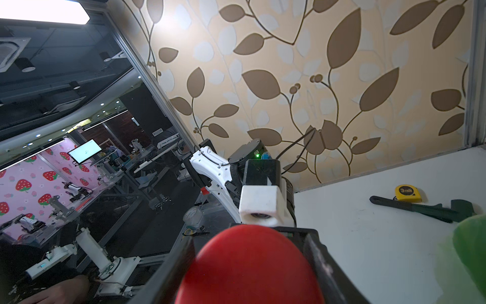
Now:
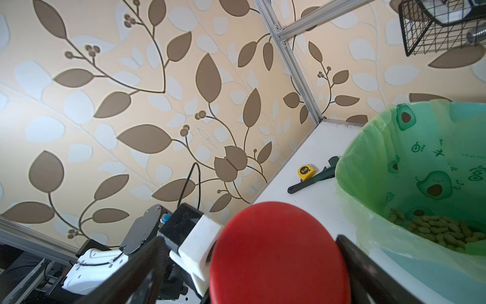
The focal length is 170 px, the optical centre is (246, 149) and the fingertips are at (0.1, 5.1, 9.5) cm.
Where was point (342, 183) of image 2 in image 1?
[458, 242]
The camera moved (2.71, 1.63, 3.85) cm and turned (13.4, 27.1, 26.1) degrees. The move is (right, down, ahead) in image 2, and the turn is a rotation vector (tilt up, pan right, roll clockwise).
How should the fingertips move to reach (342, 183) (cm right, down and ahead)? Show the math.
Match in image 1: (458, 242)
Lens distortion: small
Corrected for the turn = (458, 242) rotated by (-13.4, -27.1, -26.1) degrees = (350, 190)
Disparity in x = 350 - 342 = 8 px, too small to triangulate
Depth by eye ≈ 30.4 cm
Right of the camera ≈ 17.1 cm
Down from the camera ≈ 5.8 cm
From the fingertips = (right, down, depth) - fingertips = (17.1, 5.8, 30.4) - (0.1, 5.1, 9.5) = (17.0, 0.7, 20.9) cm
Between the fingers? no
